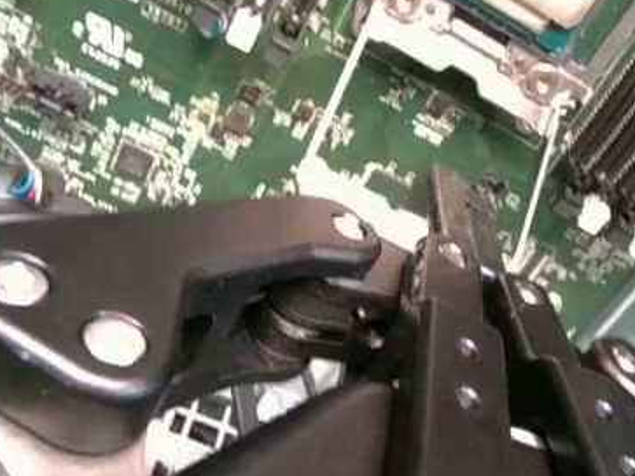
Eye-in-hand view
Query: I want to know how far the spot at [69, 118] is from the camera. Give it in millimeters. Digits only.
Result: 222
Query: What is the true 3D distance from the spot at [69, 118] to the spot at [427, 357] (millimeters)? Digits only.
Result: 171
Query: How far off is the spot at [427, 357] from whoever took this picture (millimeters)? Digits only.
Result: 85
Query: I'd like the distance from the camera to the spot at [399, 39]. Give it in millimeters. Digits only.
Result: 188
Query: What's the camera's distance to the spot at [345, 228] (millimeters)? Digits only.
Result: 112
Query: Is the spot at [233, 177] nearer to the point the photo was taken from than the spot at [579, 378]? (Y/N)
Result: N
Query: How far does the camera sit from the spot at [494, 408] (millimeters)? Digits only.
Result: 81
